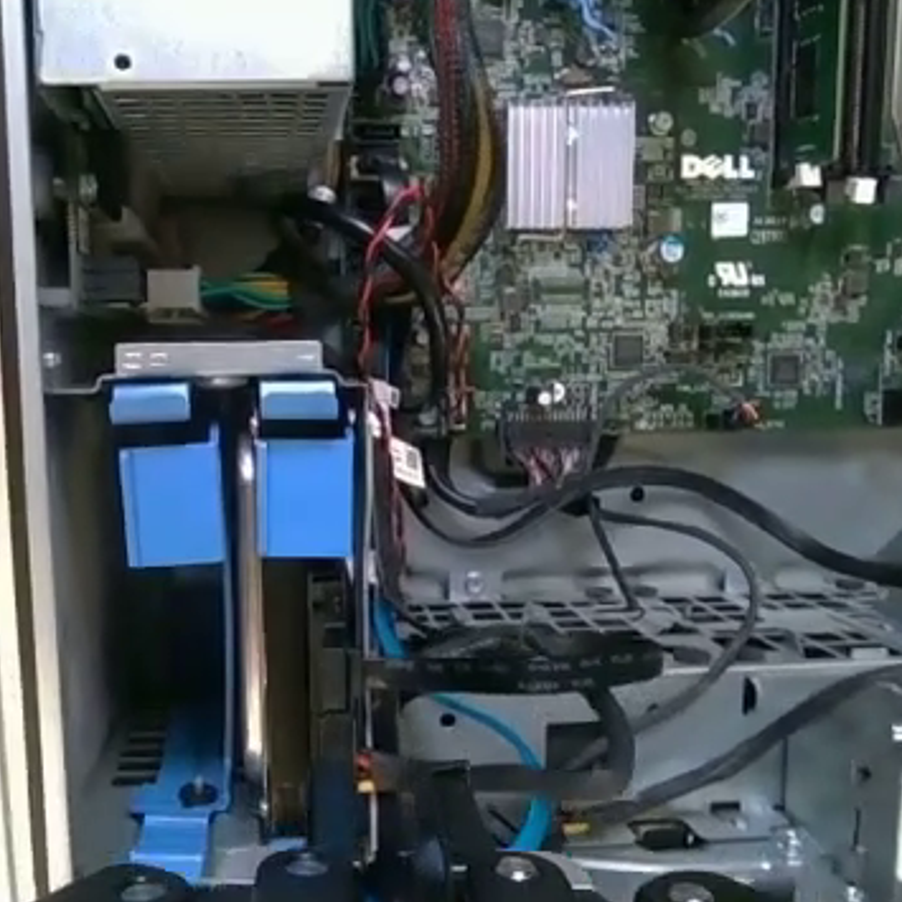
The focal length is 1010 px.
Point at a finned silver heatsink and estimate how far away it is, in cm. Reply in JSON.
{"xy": [570, 148], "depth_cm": 34.0}
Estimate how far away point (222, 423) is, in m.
0.222
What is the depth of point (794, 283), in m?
0.359
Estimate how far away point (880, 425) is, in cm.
36.9
